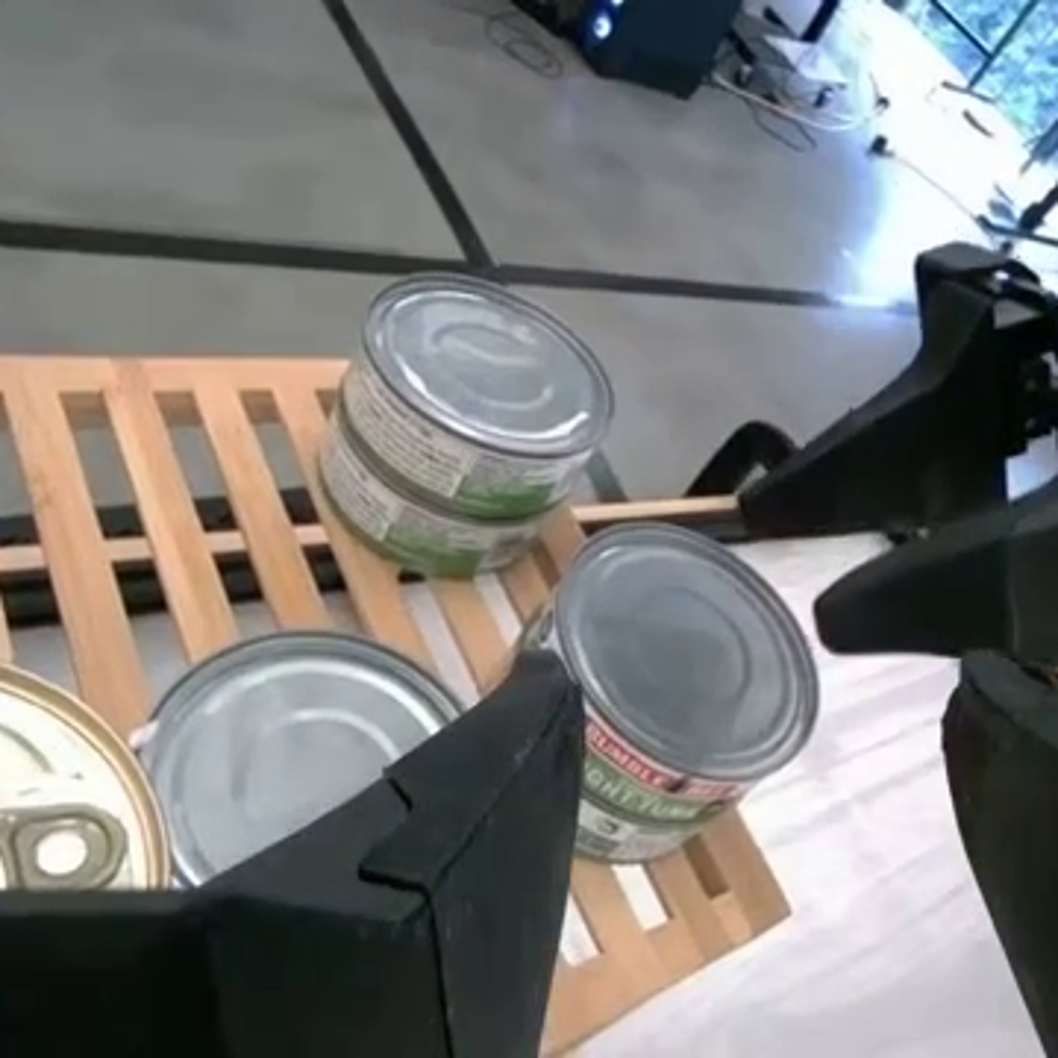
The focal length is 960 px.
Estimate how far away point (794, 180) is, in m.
3.620
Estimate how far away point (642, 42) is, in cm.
333.4
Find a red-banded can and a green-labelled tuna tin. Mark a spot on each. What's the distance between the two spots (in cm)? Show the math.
Red-banded can: pixel (668, 627), depth ≈ 28.1 cm
Green-labelled tuna tin: pixel (477, 392), depth ≈ 31.1 cm
Difference in the image plane ≈ 9.7 cm
Depth difference = 31.1 − 28.1 = 3.0 cm
Distance = √(difference in the image plane² + depth difference²) = √(9.7² + 3.0²) = 10.2 cm
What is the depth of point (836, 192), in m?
3.751
